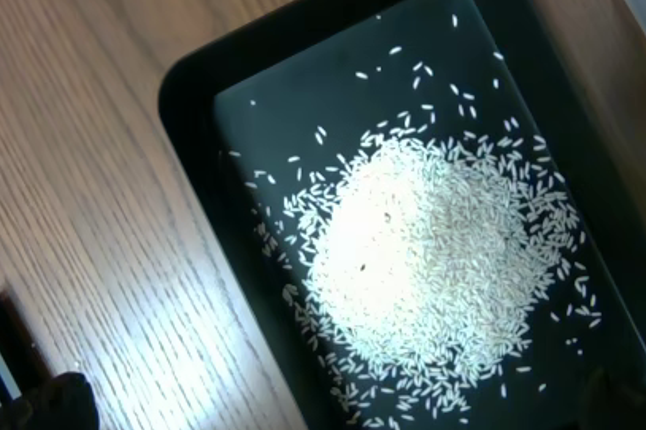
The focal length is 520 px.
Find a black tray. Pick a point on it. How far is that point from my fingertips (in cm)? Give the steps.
Where the fingertips would meet: at (328, 399), depth ≈ 9.5 cm
Black tray: at (246, 105), depth ≈ 28.9 cm
Forward = object depth - fingertip depth = 28.9 - 9.5 = 19.4 cm
Right of the fingertips ≈ -4.8 cm
Down from the fingertips ≈ -9.6 cm
Distance = √(forward² + right² + down²) = √(19.4² + (-4.8)² + (-9.6)²) = 22.2 cm
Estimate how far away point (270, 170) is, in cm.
28.8
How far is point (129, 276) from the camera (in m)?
0.295
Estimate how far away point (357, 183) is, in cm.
28.5
